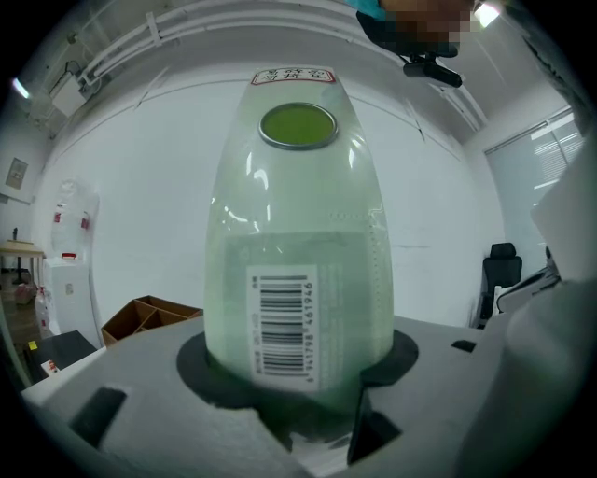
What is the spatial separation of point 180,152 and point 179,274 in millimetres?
606

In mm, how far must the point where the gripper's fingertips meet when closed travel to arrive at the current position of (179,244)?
643

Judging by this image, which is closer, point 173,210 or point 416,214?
point 173,210

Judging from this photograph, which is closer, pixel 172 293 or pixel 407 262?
pixel 172 293

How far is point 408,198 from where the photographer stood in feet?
2.326

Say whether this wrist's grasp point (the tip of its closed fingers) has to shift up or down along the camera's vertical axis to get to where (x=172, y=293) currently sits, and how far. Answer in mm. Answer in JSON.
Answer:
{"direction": "down", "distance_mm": 186}

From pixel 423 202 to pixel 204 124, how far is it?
55.47 inches

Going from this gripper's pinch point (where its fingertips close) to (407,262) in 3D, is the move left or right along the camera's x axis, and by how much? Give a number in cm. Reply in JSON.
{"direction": "right", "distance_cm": 58.3}

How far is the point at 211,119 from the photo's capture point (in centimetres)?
57.3

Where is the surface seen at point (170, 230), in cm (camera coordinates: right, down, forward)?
(-56.4, -3.6, 49.1)

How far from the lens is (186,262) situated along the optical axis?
491 millimetres

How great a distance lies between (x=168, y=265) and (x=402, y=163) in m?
1.411

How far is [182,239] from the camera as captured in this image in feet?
1.632

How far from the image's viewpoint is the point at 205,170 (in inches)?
21.38

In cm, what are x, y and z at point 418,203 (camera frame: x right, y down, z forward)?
(75.5, -22.3, 72.3)

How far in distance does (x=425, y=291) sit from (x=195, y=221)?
4.250 ft

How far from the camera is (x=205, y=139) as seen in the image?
55.7 cm

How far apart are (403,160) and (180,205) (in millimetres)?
1308

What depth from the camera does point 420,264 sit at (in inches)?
26.53

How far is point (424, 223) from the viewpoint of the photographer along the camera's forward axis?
714 millimetres

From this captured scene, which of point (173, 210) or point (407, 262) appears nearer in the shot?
point (173, 210)

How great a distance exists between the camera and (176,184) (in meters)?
0.513

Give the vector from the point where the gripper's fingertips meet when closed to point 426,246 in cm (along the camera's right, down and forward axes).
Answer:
(78.4, -0.5, 58.8)

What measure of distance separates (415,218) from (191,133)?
136.5 cm

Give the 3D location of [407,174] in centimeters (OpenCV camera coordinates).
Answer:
(70.0, -41.7, 73.6)
